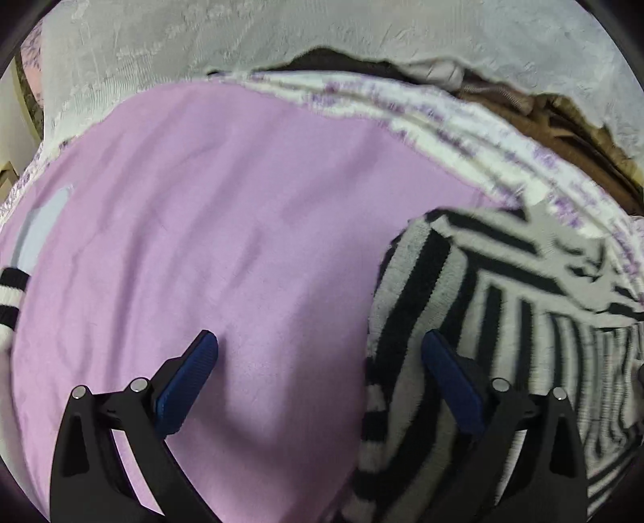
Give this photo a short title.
Gripper Over Piled Fabrics
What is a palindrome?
A palindrome is a word or phrase that reads the same forwards and backwards, such as "level".
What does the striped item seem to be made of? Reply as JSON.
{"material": "fabric"}
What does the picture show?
A black gripper with dark blue pads hovers over a plain purple cloth and a black-and-white striped one, with a floral-patterned cloth and other fabrics behind them.
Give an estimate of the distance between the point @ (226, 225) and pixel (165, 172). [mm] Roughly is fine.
Approx. 102 millimeters
